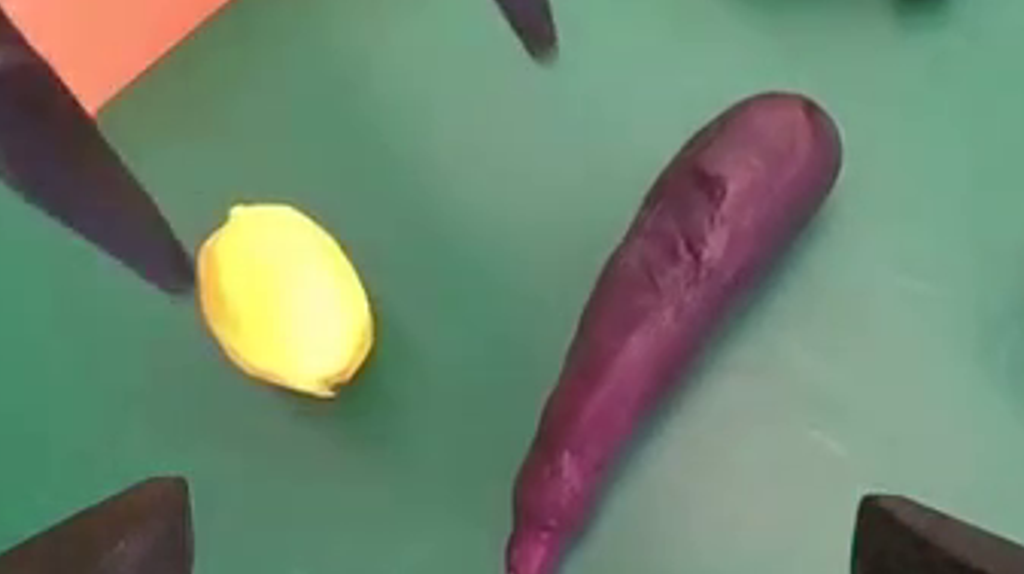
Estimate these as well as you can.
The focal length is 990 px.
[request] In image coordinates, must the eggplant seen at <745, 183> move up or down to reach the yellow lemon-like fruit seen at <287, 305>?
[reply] down
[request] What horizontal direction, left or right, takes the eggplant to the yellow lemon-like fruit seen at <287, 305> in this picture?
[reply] left
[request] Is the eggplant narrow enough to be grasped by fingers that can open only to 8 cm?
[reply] yes
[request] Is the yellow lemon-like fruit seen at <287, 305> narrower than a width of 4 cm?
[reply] no
